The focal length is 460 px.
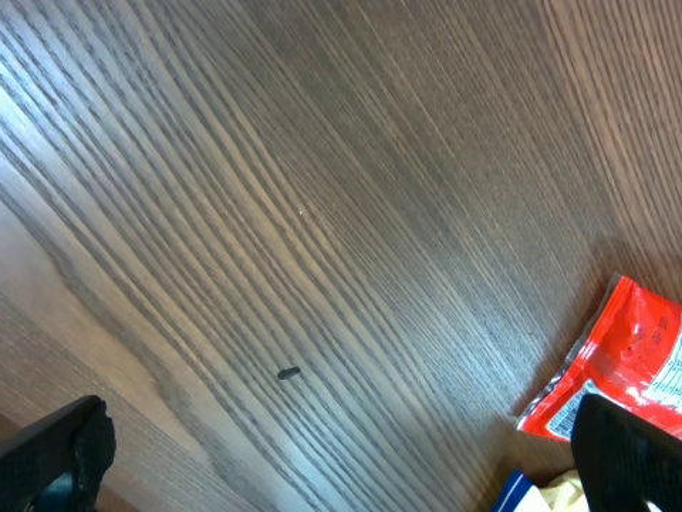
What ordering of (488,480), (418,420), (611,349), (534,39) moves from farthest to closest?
1. (488,480)
2. (418,420)
3. (611,349)
4. (534,39)

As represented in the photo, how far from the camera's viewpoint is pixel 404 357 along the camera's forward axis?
25.1cm

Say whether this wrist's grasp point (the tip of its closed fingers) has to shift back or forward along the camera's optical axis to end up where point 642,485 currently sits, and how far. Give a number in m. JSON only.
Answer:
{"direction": "back", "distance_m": 0.022}

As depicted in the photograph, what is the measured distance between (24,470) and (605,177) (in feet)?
0.763

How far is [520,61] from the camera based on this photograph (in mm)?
188

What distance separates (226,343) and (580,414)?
0.607 ft

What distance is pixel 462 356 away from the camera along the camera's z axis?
0.828 ft

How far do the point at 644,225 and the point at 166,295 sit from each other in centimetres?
23.7

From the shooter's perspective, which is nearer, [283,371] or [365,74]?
[365,74]

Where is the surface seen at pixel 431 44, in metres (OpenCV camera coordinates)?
(0.036, -0.085, 0.184)

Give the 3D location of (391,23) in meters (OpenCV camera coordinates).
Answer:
(0.020, -0.091, 0.180)

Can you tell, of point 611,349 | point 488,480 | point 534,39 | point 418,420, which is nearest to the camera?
point 534,39

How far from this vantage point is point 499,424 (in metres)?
0.276

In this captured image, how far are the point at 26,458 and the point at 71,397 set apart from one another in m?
0.213

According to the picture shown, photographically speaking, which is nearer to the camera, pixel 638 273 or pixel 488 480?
pixel 638 273

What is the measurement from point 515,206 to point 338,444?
0.171m

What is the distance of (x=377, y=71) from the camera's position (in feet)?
0.616

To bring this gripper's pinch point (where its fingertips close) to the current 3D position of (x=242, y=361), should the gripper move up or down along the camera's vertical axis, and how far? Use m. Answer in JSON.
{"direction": "down", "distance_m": 0.023}

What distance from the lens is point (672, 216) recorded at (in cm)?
22.2

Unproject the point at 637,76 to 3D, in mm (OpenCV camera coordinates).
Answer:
(125, -76, 193)

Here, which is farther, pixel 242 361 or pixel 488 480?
pixel 488 480

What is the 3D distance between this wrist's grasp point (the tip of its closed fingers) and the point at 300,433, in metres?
0.192

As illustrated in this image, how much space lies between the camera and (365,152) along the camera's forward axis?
0.202 metres

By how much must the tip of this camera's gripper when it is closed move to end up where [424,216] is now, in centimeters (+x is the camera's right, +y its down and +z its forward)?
(3.9, -5.2, 12.1)

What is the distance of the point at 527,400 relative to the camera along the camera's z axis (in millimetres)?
269

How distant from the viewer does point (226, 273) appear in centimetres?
22.4
